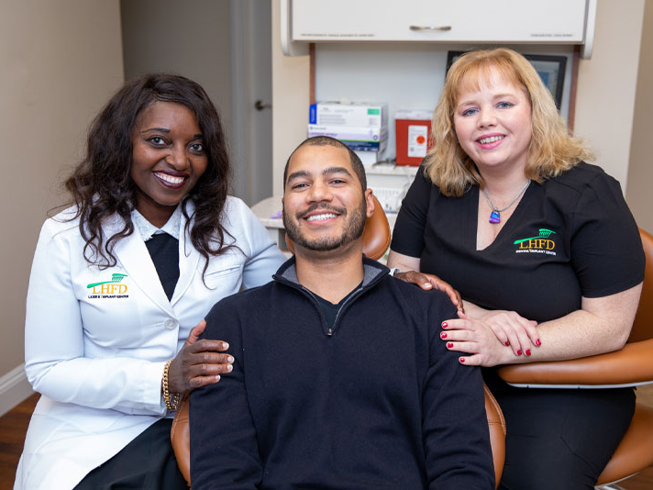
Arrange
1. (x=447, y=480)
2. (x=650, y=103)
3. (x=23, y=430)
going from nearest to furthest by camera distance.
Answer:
(x=447, y=480) < (x=23, y=430) < (x=650, y=103)

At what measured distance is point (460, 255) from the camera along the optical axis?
1.71 m

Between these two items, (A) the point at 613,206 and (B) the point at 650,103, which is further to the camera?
(B) the point at 650,103

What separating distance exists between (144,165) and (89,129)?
0.23 meters

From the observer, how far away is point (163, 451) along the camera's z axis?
1522 millimetres

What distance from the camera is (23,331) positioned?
9.87 ft

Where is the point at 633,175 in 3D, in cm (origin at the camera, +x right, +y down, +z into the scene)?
(203, -46, 469)

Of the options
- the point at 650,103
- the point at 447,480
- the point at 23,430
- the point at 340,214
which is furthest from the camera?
the point at 650,103

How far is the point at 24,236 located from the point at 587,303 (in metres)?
2.32

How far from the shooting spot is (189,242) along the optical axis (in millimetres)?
1675

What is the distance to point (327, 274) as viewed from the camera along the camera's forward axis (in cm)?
157

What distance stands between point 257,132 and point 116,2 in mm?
1569

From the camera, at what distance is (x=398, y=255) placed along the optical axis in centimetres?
190

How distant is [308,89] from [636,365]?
2097 mm

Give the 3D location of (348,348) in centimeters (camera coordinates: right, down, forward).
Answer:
(5, 21, 144)

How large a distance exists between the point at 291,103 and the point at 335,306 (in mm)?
1889

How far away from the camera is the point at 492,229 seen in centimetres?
172

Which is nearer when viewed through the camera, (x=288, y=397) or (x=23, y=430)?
(x=288, y=397)

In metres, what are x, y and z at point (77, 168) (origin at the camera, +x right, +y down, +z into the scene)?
(-0.60, -0.18, 1.69)

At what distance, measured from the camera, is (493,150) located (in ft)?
5.43

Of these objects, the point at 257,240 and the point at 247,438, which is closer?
the point at 247,438

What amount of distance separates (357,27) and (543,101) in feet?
4.15

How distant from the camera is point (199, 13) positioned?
4.55 metres
